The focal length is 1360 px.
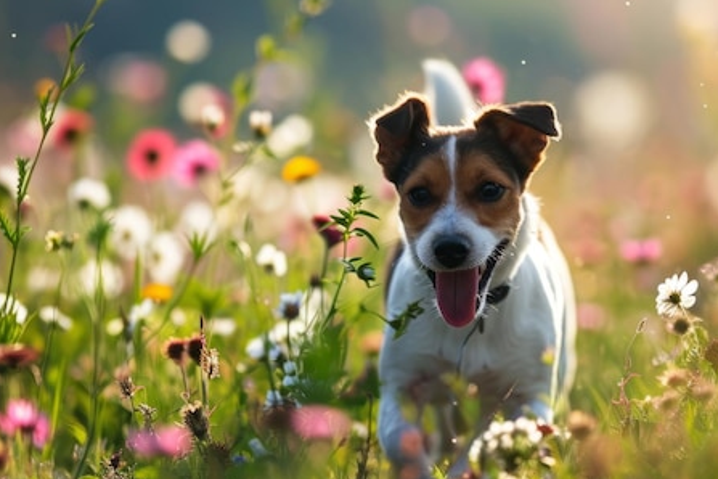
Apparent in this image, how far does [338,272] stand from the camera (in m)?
4.72

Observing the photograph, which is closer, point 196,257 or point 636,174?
point 196,257

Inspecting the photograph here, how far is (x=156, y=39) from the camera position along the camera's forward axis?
55.8 ft

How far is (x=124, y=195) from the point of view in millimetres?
8065

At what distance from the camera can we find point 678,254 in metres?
7.34

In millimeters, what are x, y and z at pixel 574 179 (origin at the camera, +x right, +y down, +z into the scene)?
(1364, -382, 8607)

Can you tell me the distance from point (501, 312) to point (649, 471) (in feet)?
5.38

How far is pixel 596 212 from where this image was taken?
7507 mm

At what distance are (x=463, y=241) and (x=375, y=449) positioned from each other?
729 millimetres

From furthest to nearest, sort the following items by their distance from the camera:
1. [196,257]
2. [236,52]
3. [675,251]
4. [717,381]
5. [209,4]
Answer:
[209,4], [236,52], [675,251], [196,257], [717,381]

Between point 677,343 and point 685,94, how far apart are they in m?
7.73

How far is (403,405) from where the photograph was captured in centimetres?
416

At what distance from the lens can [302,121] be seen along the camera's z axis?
6396mm

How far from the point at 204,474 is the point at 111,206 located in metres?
2.26

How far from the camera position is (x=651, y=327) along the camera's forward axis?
19.2 feet

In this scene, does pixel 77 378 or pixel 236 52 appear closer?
pixel 77 378

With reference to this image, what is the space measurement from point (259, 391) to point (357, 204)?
1.13 meters

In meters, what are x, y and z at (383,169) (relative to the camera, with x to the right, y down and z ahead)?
(0.09, -0.25, 4.84)

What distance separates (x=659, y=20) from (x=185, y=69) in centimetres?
487

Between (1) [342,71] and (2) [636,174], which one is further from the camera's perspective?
(1) [342,71]

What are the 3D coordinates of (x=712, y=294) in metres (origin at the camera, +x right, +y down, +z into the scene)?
(1.56, 0.24, 5.97)

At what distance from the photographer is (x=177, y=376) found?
4730mm

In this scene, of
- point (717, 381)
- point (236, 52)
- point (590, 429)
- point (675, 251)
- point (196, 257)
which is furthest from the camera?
point (236, 52)
